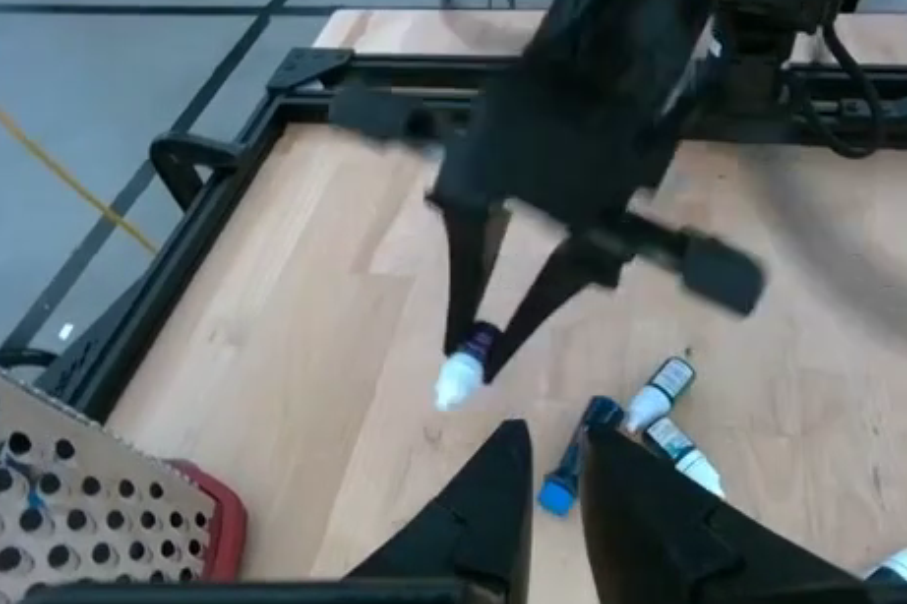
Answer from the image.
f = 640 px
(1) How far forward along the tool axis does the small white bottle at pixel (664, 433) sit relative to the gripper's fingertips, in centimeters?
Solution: The small white bottle at pixel (664, 433) is 18.6 centimeters ahead.
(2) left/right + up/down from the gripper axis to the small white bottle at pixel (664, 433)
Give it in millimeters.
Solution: Aligning the claw with the small white bottle at pixel (664, 433) in the gripper frame takes 76 millimeters right and 102 millimeters down.
